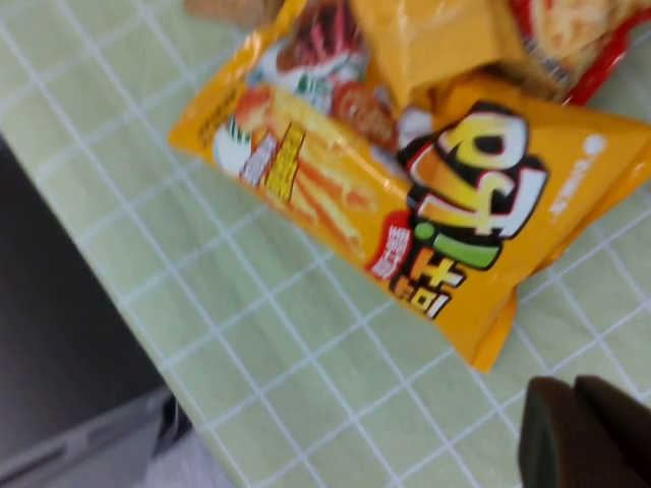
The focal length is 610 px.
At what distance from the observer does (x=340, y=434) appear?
40.0 centimetres

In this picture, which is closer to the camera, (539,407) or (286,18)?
(539,407)

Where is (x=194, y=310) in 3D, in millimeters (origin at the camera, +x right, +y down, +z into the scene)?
(-77, 38, 388)

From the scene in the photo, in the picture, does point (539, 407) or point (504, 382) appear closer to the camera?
point (539, 407)

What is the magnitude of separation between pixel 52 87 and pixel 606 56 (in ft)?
1.080

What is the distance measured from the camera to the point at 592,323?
0.420m

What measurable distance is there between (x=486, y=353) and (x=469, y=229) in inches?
3.77

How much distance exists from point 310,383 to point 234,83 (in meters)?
0.193

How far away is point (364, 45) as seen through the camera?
13.49 inches

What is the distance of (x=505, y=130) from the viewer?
32.1 cm

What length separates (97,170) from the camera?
14.61 inches

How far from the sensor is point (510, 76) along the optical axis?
352 millimetres

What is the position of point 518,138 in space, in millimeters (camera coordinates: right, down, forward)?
(105, -58, 320)

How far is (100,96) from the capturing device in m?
0.369

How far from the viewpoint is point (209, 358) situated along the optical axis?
15.39 inches

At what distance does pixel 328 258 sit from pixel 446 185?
0.101 m

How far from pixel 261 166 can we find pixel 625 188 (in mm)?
197

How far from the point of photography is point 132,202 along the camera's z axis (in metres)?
0.374

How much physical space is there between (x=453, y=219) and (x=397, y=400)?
14.0cm

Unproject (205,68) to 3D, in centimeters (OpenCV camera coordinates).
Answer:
(-6.9, -11.3, 38.2)
